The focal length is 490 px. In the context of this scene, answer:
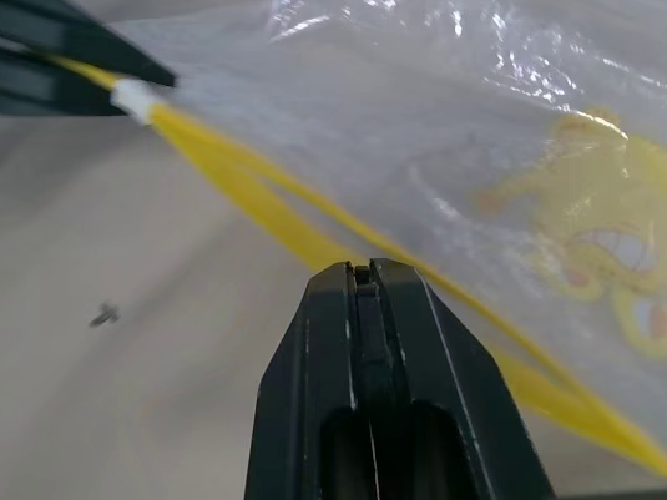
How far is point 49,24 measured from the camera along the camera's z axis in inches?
4.88

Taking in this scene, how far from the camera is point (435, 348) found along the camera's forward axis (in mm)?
67

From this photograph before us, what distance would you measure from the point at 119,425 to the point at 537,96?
15.6cm

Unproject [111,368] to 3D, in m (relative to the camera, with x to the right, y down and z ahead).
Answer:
(-0.058, 0.031, 0.128)

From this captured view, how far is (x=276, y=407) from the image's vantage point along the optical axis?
63 millimetres

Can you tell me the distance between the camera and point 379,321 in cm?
7.4

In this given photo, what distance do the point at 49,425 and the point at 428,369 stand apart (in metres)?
0.106

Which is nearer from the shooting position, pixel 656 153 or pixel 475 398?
pixel 475 398

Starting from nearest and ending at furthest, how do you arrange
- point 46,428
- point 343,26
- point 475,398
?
point 475,398 → point 46,428 → point 343,26

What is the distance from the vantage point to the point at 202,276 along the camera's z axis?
0.446 ft

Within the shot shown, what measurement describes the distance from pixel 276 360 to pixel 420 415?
0.83 inches

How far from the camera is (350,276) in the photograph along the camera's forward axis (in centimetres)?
8.6

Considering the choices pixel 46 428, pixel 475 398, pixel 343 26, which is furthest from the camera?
pixel 343 26

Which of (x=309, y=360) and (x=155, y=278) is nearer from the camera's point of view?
(x=309, y=360)

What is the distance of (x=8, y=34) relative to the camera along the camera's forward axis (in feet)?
0.409

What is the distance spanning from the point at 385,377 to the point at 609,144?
13.3cm

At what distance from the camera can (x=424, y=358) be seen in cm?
6.5

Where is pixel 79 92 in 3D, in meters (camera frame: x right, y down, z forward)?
(-0.072, -0.044, 0.135)

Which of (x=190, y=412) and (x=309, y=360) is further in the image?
(x=190, y=412)

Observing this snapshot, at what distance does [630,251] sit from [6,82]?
0.183 metres

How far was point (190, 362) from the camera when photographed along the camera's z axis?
128mm

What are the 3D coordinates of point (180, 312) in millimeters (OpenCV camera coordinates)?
(-42, 17, 133)
